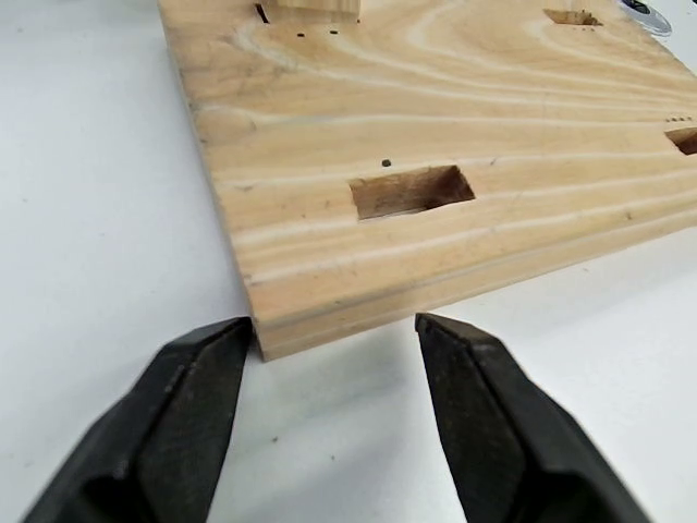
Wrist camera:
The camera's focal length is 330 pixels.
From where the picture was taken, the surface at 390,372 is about 10.5 cm away.
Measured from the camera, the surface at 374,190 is 10.3 cm away.
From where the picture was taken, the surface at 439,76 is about 12.8 cm away.
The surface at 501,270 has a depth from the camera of 10.6 cm.
